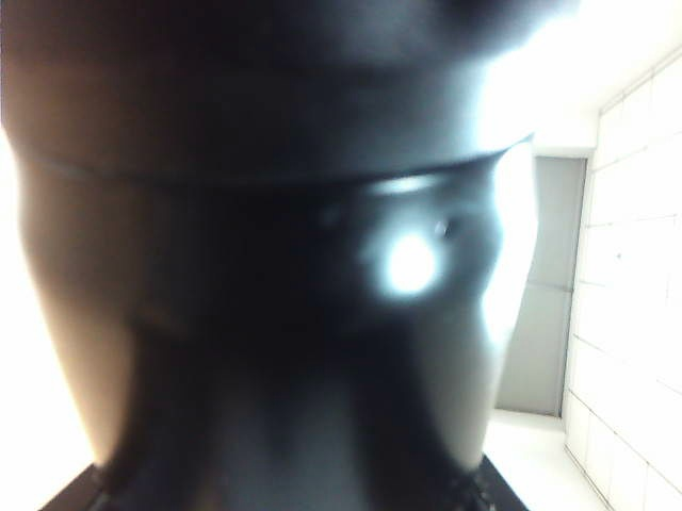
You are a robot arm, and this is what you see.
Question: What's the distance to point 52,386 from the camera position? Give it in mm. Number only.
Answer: 406

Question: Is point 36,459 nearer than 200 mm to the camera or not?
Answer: no

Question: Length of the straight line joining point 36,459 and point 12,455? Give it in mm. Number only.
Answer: 32

